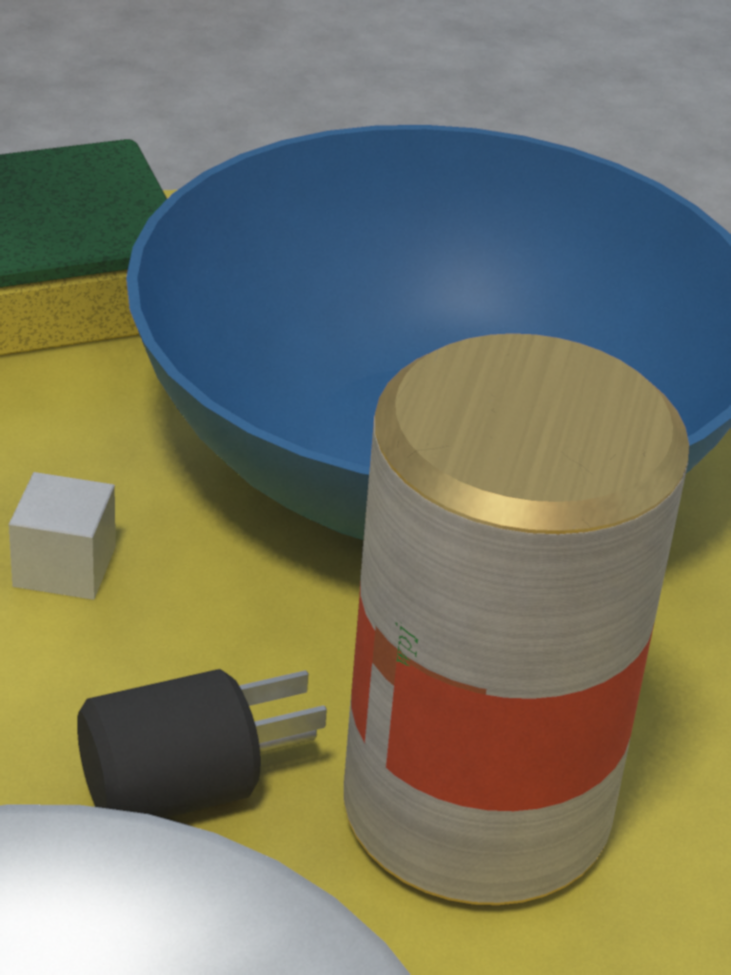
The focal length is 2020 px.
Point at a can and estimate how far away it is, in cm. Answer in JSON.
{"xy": [505, 611], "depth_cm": 41.3}
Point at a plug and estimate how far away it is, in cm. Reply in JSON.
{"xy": [186, 741], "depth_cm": 47.3}
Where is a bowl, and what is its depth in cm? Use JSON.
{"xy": [405, 276], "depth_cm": 64.6}
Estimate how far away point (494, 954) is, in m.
0.464
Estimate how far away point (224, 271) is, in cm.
61.6
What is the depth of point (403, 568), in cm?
42.1
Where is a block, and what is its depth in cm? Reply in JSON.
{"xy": [63, 535], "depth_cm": 53.5}
